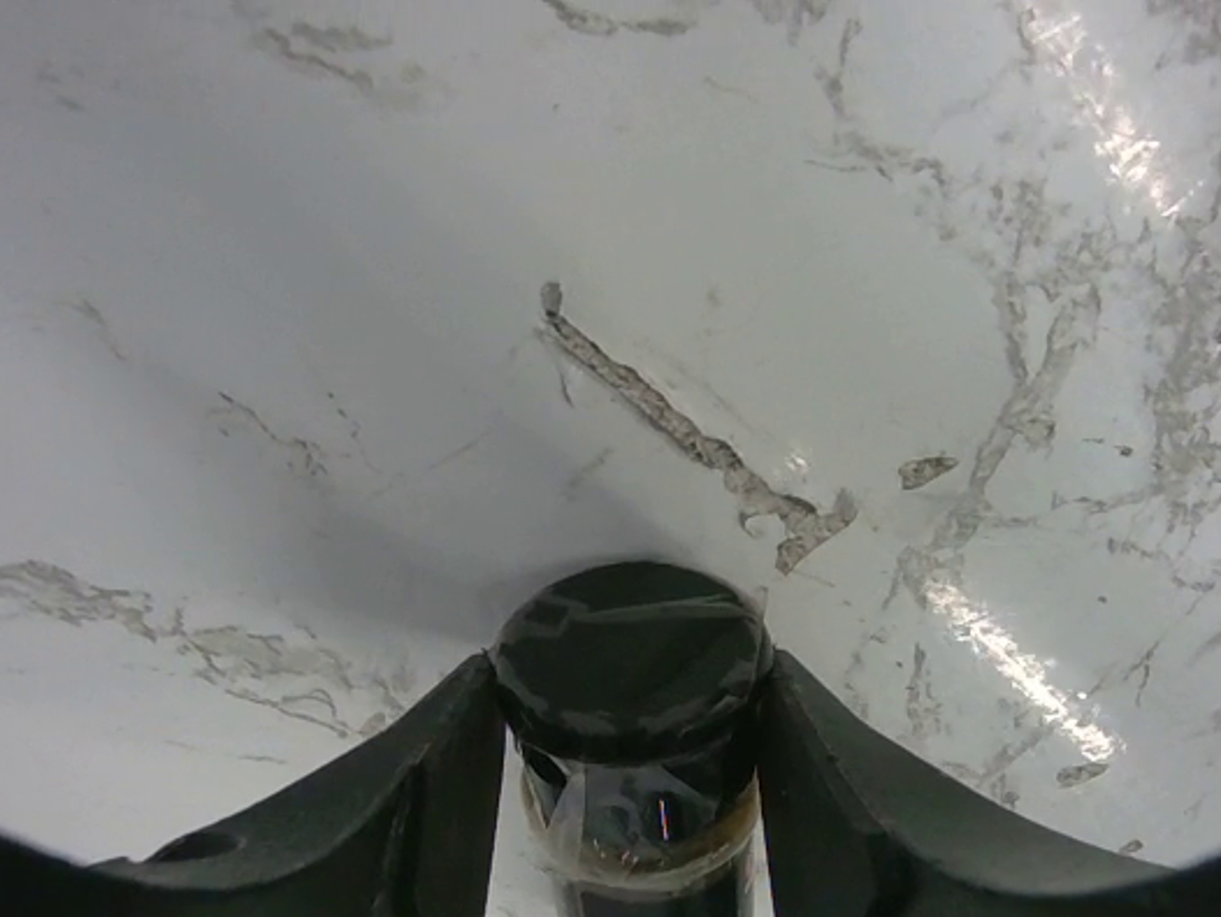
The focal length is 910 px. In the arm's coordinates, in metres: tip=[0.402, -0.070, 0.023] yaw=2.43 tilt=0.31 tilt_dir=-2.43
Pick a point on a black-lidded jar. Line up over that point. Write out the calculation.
Black-lidded jar: pixel (634, 665)
Spot straight below the gripper: (629, 667)
Gap right in the image ~ 0.000 m
Gap up in the image ~ 0.011 m
Image right, in the arm's axes = (cos(yaw), sin(yaw)) = (cos(2.43), sin(2.43)) = (-0.757, 0.653)
Image up, in the arm's axes = (-sin(yaw), cos(yaw)) = (-0.653, -0.757)
Move = gap right * image right + gap up * image up = 0.000 * (-0.757, 0.653) + 0.011 * (-0.653, -0.757) = (-0.007, -0.008) m
New position = tip + move = (0.402, -0.070) + (-0.007, -0.008) = (0.395, -0.078) m
Distance to move = sqrt((-0.007)**2 + (-0.008)**2) = 0.011 m
Lined up before moving (within 0.02 m)? 0.011 < 0.02, so yes
